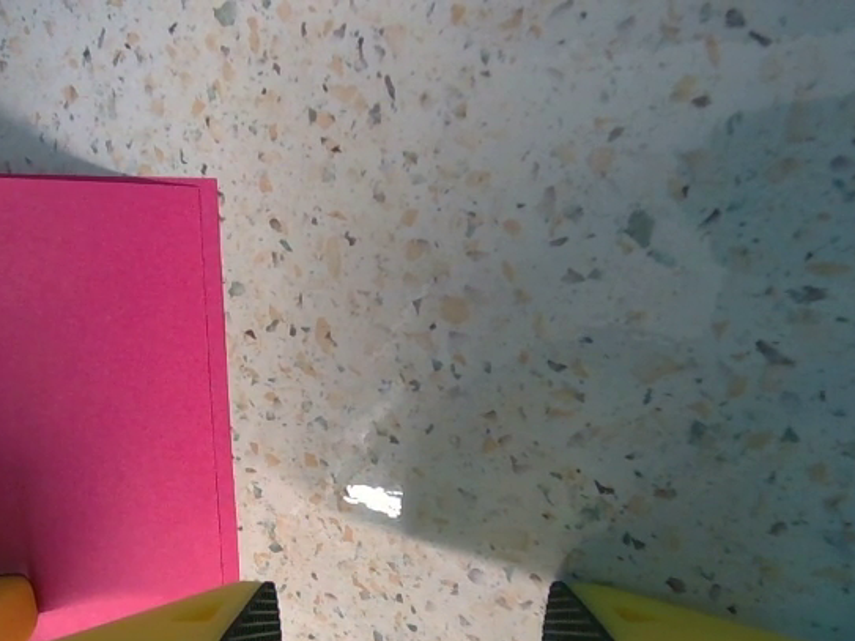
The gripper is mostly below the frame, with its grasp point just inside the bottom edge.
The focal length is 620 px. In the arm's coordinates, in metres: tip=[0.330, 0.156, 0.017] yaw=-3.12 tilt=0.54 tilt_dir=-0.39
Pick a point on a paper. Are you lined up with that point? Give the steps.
Paper: pixel (59, 380)
Where the gripper would land: (444, 579)
Gap right in the image ≈ -0.086 m
Gap up in the image ≈ 0.026 m
Image right, in the arm's axes = (cos(yaw), sin(yaw)) = (cos(-3.12), sin(-3.12)) = (-1.000, -0.022)
Image up, in the arm's axes = (-sin(yaw), cos(yaw)) = (0.022, -1.000)
Move = gap right * image right + gap up * image up = -0.086 * (-1.000, -0.022) + 0.026 * (0.022, -1.000) = (0.087, -0.024) m
New position = tip + move = (0.330, 0.156) + (0.087, -0.024) = (0.417, 0.132) m
Length of the move = sqrt(0.087^2 + (-0.024)^2) = 0.090 m
Lined up (within 0.02 m)? 0.090 >= 0.02, so no
